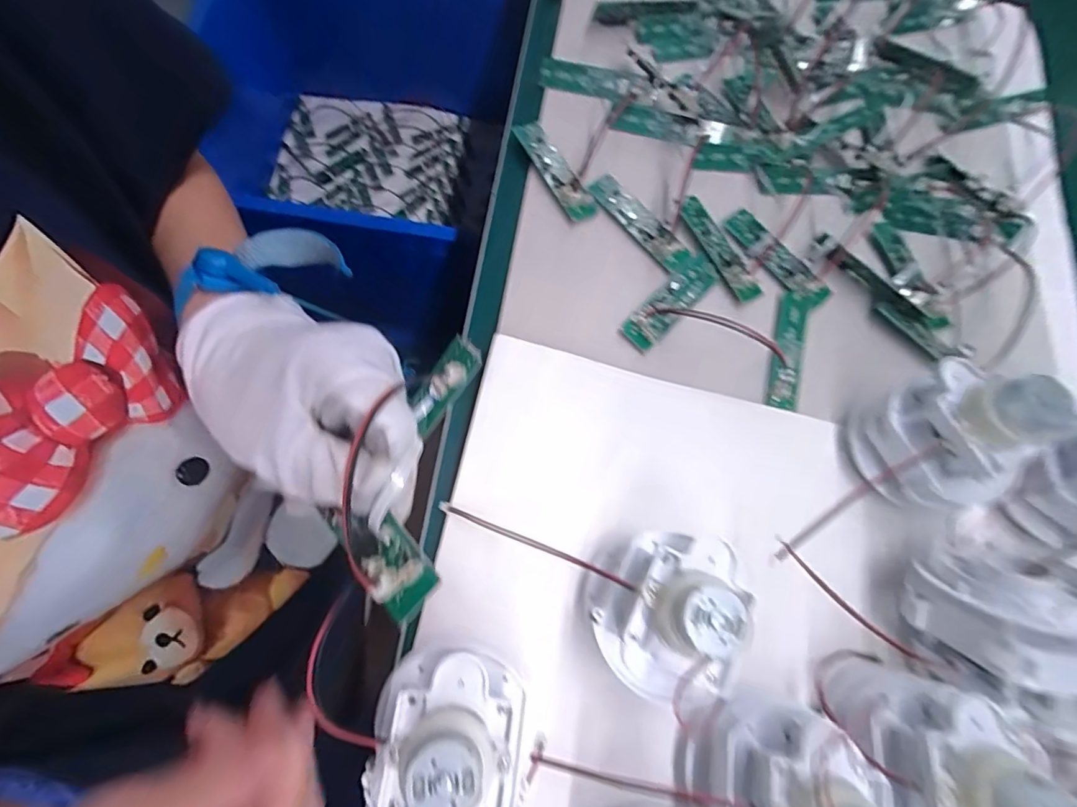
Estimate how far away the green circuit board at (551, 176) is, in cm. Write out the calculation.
Endpoints: (520, 125), (587, 217)
True size ≈ 7.7 cm
Apparent size = sqrt((587 - 520)^2 + (217 - 125)^2) = 114 px
Focal length ≈ 490 px
Depth = focal length * true size / apparent size = 490 * 7.7 / 114 = 33.1 cm
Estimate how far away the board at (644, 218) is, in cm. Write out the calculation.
Endpoints: (595, 179), (682, 265)
True size ≈ 8.0 cm
Apparent size = sqrt((682 - 595)^2 + (265 - 179)^2) = 122 px
Depth = focal length * true size / apparent size = 490 * 8.0 / 122 = 32.1 cm
